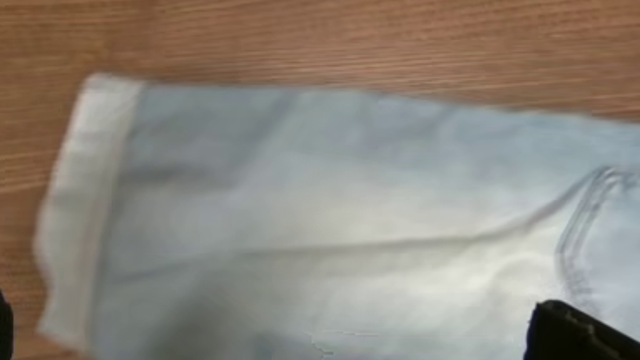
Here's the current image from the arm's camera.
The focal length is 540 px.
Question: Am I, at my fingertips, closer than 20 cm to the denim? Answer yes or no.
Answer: no

